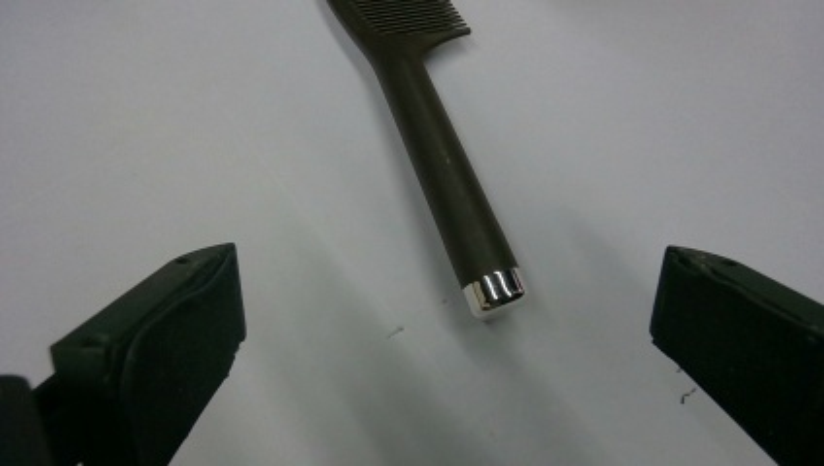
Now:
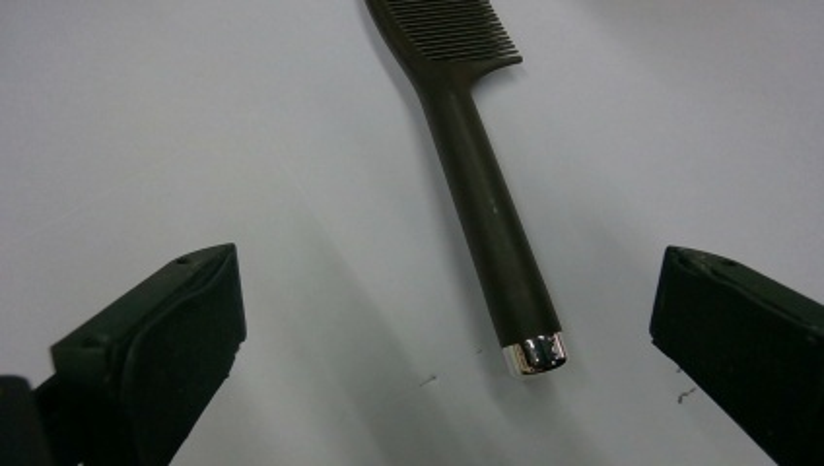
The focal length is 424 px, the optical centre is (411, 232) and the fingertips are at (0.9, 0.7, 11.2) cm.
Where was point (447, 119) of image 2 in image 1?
[401, 85]
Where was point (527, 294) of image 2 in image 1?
[483, 234]
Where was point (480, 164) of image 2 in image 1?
[434, 122]
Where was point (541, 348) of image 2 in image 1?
[498, 283]
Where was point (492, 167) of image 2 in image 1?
[445, 124]
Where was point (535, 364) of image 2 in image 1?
[494, 300]
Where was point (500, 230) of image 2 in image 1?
[453, 178]
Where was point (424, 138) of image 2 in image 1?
[383, 112]
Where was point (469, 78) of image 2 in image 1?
[421, 49]
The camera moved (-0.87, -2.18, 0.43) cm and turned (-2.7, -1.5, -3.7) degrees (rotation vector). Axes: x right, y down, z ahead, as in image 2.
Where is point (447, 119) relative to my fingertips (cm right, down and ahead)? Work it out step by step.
Same point in image 1: (401, 85)
Lens distortion: small
Corrected for the turn = (401, 85) rotated by (2.7, 1.5, 3.7) degrees = (422, 62)
Parallax in y = 62 - 119 = -57 px
Pixels from centre = 62 - 232 = -170 px
Depth = (focal length · move down - pixels from centre · move ahead) / parallax = (424 · (-2.18) - (-170) · 0.43) / (-57) = (-924.32 - (-73.1)) / (-57) = -851.22 / (-57) = 14.9 cm
Right of the camera = (x - centre x) · depth / focal length = (447 - 411) · 14.9 / 424 = 1.3 cm
Down from the camera = (y - centre y) · depth / focal length = (119 - 232) · 14.9 / 424 = -4.0 cm
From the fingertips = (right, down, depth) - fingertips = (1.3, -4.0, 14.9) - (0.9, 0.7, 11.2) = (0.4, -4.7, 3.7) cm
Between the fingers? no
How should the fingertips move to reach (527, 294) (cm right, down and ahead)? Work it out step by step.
Same point in image 1: (483, 234)
Lens distortion: small
Corrected for the turn = (483, 234) rotated by (2.7, 1.5, 3.7) degrees = (495, 219)
Parallax in y = 219 - 294 = -75 px
Pixels from centre = 219 - 232 = -13 px
Depth = (focal length · move down - pixels from centre · move ahead) / parallax = (424 · (-2.18) - (-13) · 0.43) / (-75) = (-924.32 - (-5.59)) / (-75) = -918.73 / (-75) = 12.2 cm
Right of the camera = (x - centre x) · depth / focal length = (527 - 411) · 12.2 / 424 = 3.3 cm
Down from the camera = (y - centre y) · depth / focal length = (294 - 232) · 12.2 / 424 = 1.8 cm
From the fingertips = (right, down, depth) - fingertips = (3.3, 1.8, 12.2) - (0.9, 0.7, 11.2) = (2.4, 1.1, 1.0) cm
Between the fingers? maybe
